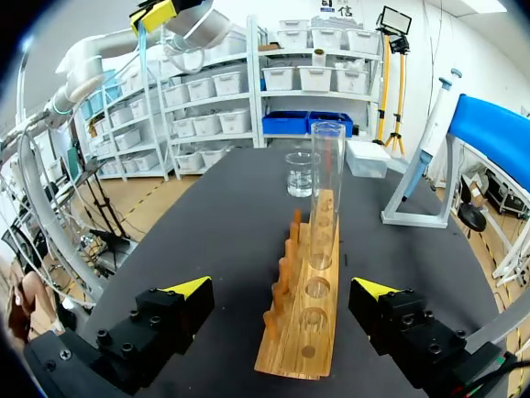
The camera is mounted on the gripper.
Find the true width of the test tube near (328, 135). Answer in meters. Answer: Approximately 0.019 m.
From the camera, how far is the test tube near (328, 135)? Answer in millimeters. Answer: That's 102 mm.
